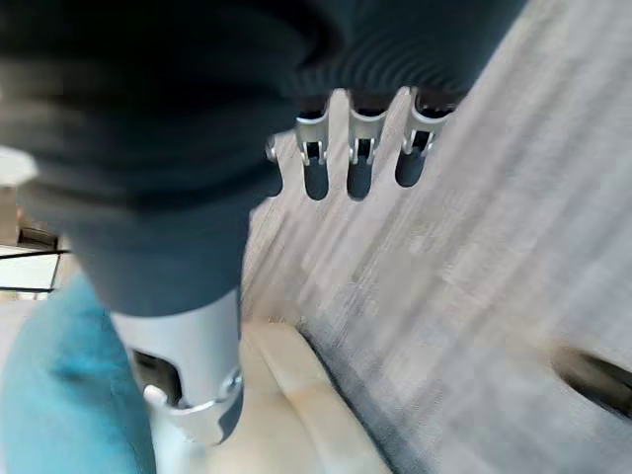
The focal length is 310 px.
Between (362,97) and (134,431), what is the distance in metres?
0.507

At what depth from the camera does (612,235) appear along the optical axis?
18.13 inches

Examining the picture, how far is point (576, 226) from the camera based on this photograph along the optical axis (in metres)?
0.492

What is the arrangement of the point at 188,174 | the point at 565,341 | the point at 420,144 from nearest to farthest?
the point at 188,174, the point at 420,144, the point at 565,341

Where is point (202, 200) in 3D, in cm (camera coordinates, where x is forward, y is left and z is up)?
(5.0, 1.6, 0.8)

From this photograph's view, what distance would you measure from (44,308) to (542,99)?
0.873 metres

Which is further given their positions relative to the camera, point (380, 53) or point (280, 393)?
point (280, 393)

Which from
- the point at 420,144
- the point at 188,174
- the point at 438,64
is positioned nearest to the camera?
the point at 188,174

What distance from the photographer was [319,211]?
87.9 centimetres

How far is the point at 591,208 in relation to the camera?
1.582ft

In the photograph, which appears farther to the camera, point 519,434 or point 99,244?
point 519,434

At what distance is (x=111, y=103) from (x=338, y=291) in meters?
0.778

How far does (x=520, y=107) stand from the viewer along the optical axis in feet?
1.861

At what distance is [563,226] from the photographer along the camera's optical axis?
50.3 cm

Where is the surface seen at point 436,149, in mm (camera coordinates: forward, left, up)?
(667, -288, 217)

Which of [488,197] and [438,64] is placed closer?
[438,64]

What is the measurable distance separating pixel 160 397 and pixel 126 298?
0.032 m

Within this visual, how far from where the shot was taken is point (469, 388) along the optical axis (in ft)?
1.855

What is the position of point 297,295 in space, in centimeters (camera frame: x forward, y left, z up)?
(88.8, 1.2, -12.6)

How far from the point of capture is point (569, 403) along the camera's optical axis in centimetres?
46.9

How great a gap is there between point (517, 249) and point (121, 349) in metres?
0.677

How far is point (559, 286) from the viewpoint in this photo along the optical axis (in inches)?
19.54

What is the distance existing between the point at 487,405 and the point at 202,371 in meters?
0.629
